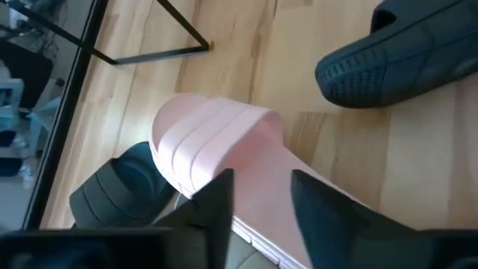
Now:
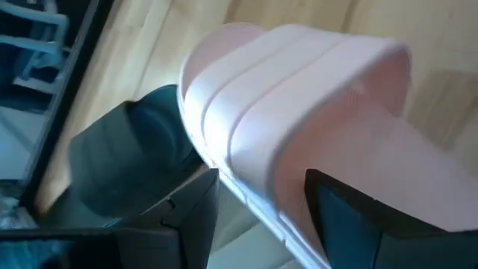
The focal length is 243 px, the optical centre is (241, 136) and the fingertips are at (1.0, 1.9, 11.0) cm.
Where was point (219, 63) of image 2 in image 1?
[180, 123]
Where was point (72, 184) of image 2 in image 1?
[75, 225]
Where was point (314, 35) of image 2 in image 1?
[231, 105]
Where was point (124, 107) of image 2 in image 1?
[110, 163]
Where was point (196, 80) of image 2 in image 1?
[165, 136]
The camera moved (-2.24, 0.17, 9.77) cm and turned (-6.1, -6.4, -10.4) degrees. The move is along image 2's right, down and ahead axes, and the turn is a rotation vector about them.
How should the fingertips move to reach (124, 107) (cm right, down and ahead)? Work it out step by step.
In image 1: (110, 163)
Lens distortion: small
Corrected for the turn = (110, 163) rotated by (6.1, 6.4, 10.4) degrees = (143, 116)
Disparity in x = 143 - 124 = 19 px
Pixels from centre = 143 - 241 = -98 px
Depth = (focal length * move right - pixels from centre * move ahead) / disparity = (243 * (-2.24) - (-98) * 9.77) / 19 = (-544.32 - (-957.46)) / 19 = 413.14 / 19 = 21.7 cm
Right of the camera = (x - centre x) * depth / focal length = (124 - 241) * 21.7 / 243 = -10.4 cm
Down from the camera = (y - centre y) * depth / focal length = (107 - 136) * 21.7 / 243 = -2.6 cm
Offset = (right, down, depth) - fingertips = (-10.4, -2.6, 21.7) - (1.0, 1.9, 11.0) = (-11.4, -4.5, 10.7) cm
Would the fingertips close on that exact spot? no
